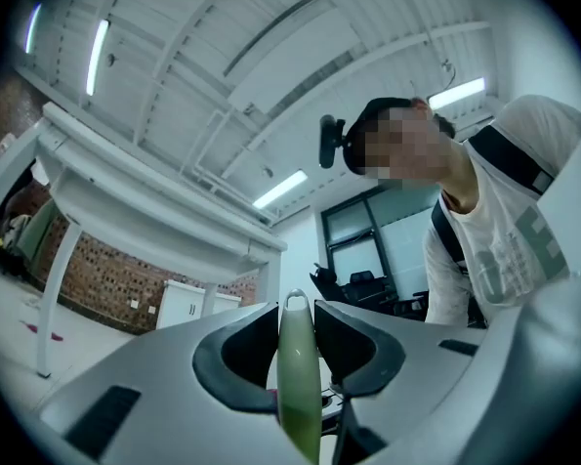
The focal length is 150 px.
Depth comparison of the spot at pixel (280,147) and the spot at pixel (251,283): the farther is the spot at pixel (251,283).
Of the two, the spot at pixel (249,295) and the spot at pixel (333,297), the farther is the spot at pixel (249,295).
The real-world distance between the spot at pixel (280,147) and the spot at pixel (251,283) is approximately 2.54 meters.
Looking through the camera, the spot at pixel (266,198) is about 2.60 meters away.
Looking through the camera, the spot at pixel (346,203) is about 2.84 meters away.
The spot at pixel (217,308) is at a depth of 1.71 meters.
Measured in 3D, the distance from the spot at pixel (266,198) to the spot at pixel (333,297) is 2.02 meters.
